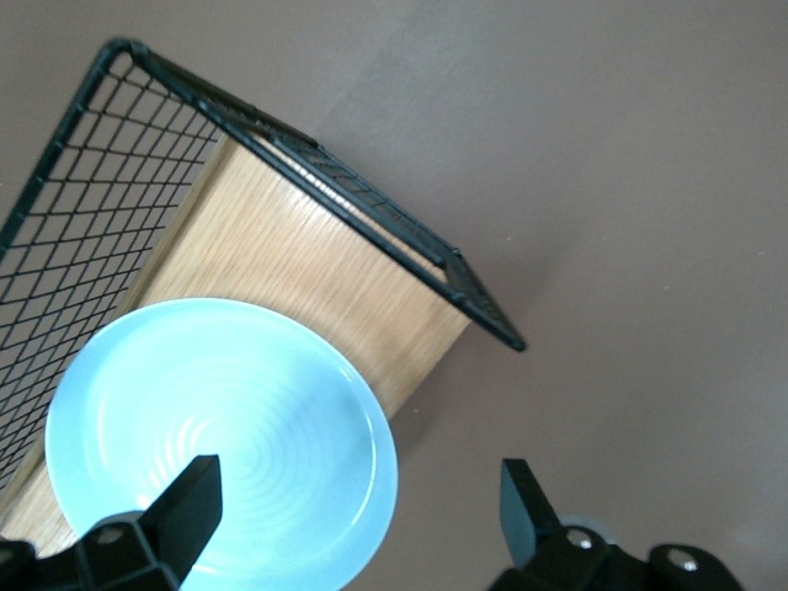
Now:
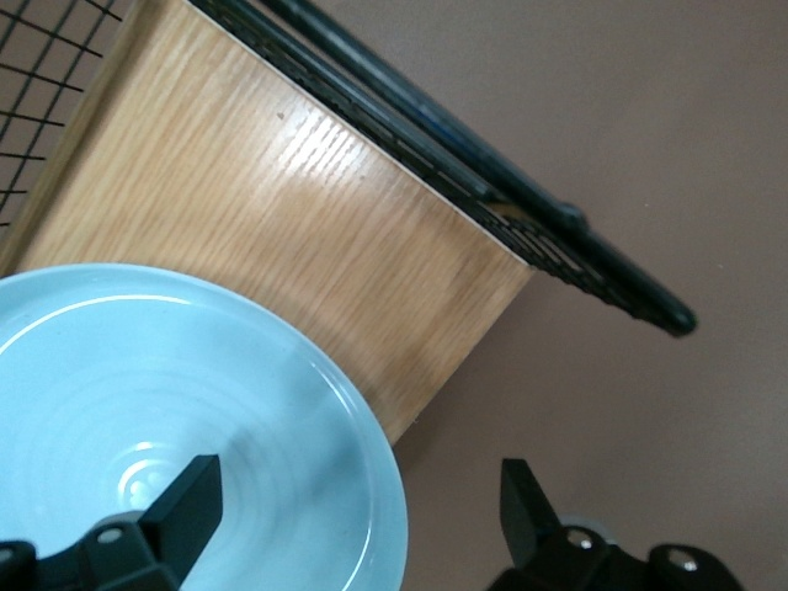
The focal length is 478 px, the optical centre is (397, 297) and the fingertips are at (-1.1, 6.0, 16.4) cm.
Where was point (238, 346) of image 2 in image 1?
[286, 350]
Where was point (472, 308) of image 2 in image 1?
[442, 327]
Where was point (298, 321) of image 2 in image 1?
[326, 334]
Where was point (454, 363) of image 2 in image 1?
[431, 364]
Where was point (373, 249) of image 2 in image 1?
[375, 288]
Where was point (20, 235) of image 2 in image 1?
[146, 276]
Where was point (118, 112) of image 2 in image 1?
[211, 199]
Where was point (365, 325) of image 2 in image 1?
[371, 337]
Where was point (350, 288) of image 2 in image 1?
[361, 313]
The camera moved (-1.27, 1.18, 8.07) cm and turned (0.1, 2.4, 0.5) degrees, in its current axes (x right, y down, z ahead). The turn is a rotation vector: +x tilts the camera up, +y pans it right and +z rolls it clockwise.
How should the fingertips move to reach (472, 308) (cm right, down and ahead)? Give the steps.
In image 1: (442, 327)
Lens distortion: small
Without the rotation = (442, 327) rotated by (-0.1, -2.4, -0.5) degrees = (422, 327)
Parallax in x = 422 − 472 = -50 px
Pixels from centre = 422 − 397 = 25 px
Depth = (focal length × move right − pixels from centre × move ahead) / parallax = (478 × (-1.27) − 25 × 8.07) / (-50) = (-607.06 − 201.75) / (-50) = -808.81 / (-50) = 16.2 cm
Right of the camera = (x − centre x) × depth / focal length = (472 − 397) × 16.2 / 478 = 2.5 cm
Down from the camera = (y − centre y) × depth / focal length = (308 − 297) × 16.2 / 478 = 0.4 cm
From the fingertips = (right, down, depth) − fingertips = (2.5, 0.4, 16.2) − (-1.1, 6.0, 16.4) = (3.6, -5.6, -0.2) cm
If I closed now, would that point be between the fingertips? no
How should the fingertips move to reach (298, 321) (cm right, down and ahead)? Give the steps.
In image 1: (326, 334)
Lens distortion: small
Without the rotation = (326, 334) rotated by (-0.1, -2.4, -0.5) degrees = (306, 336)
Parallax in y = 336 − 321 = 15 px
Pixels from centre = 336 − 297 = 39 px
Depth = (focal length × move down − pixels from centre × move ahead) / parallax = (478 × 1.18 − 39 × 8.07) / 15 = (564.04 − 314.73) / 15 = 249.31 / 15 = 16.6 cm
Right of the camera = (x − centre x) × depth / focal length = (298 − 397) × 16.6 / 478 = -3.4 cm
Down from the camera = (y − centre y) × depth / focal length = (321 − 297) × 16.6 / 478 = 0.8 cm
From the fingertips = (right, down, depth) − fingertips = (-3.4, 0.8, 16.6) − (-1.1, 6.0, 16.4) = (-2.3, -5.2, 0.2) cm
If I closed now, would that point be between the fingertips? no
